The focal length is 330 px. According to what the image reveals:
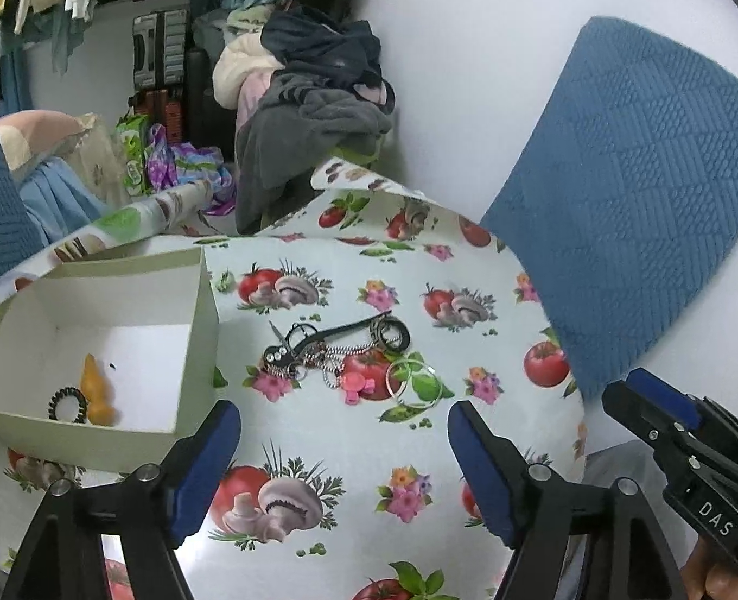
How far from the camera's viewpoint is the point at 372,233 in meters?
0.664

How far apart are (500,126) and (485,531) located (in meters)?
0.676

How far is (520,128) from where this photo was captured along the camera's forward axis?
0.524 meters

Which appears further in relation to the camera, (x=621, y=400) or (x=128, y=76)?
(x=128, y=76)

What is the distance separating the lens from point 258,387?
0.304 metres

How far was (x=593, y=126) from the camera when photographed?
0.338m

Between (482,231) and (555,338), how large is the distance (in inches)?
7.94

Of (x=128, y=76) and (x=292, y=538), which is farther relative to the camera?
(x=128, y=76)

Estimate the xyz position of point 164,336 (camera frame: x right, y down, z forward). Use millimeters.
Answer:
(-223, 39, 316)

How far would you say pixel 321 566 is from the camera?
0.211 m

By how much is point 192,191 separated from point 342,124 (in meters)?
0.356

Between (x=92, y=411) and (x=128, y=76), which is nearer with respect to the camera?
(x=92, y=411)

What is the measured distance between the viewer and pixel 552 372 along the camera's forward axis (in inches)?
14.84

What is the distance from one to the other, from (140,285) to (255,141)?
0.665 meters

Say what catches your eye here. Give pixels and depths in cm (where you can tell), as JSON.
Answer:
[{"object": "bead chain", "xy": [334, 368]}, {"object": "black coiled ring", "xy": [65, 403]}, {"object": "open white box", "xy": [198, 297], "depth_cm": 23.9}]

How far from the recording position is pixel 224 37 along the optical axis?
3.307 feet

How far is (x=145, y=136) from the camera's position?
1.048 meters

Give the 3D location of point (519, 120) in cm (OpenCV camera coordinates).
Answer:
(28.9, -33.9, 52.3)
